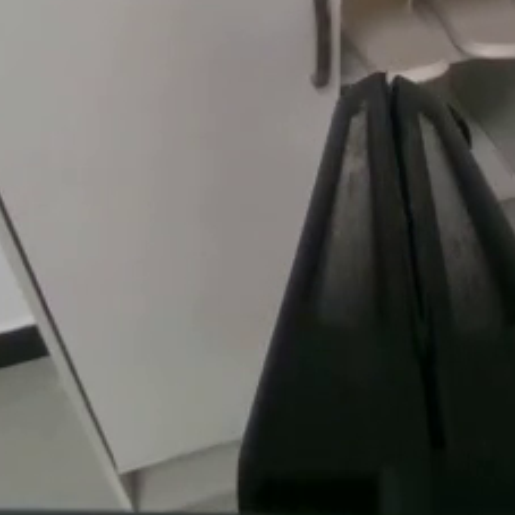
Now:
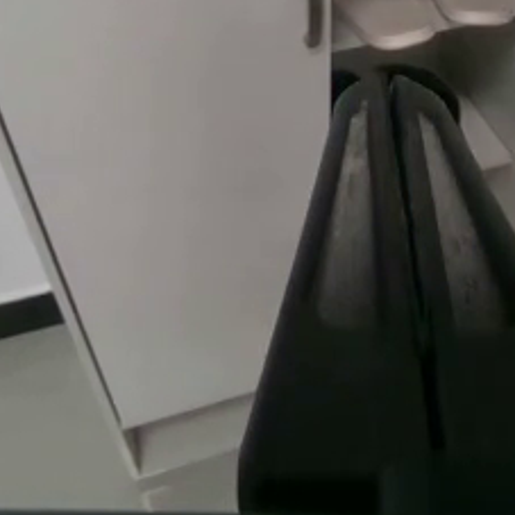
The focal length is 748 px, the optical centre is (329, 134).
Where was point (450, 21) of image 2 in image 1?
[464, 53]
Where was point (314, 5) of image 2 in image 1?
[322, 44]
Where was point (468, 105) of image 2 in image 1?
[479, 133]
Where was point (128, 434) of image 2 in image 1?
[124, 478]
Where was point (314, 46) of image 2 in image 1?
[322, 86]
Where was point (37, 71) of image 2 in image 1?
[23, 117]
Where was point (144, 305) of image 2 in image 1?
[140, 350]
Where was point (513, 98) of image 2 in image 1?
out of view
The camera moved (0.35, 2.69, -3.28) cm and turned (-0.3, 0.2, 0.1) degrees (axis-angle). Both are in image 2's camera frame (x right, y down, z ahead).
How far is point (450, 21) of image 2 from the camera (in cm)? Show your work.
In image 1: (464, 53)
Lens distortion: small
Corrected for the turn = (464, 53) rotated by (0.3, -0.2, -0.1) degrees = (461, 49)
Shift in y = 49 − 21 = 28 px
Pixels from centre = 49 − 134 = -85 px
Depth = (focal length × move down − pixels from centre × move ahead) ÷ shift = (748 × 2.69 − (-85) × (-3.28)) ÷ 28 = (2012.12 − 278.8) ÷ 28 = 1733.32 ÷ 28 = 61.9 cm
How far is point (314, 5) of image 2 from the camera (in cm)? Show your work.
In image 1: (322, 44)
Lens distortion: small
Corrected for the turn = (322, 44) rotated by (0.3, -0.2, -0.1) degrees = (319, 40)
Shift in y = 40 − 5 = 35 px
Pixels from centre = 40 − 134 = -94 px
Depth = (focal length × move down − pixels from centre × move ahead) ÷ shift = (748 × 2.69 − (-94) × (-3.28)) ÷ 35 = (2012.12 − 308.32) ÷ 35 = 1703.8 ÷ 35 = 48.7 cm
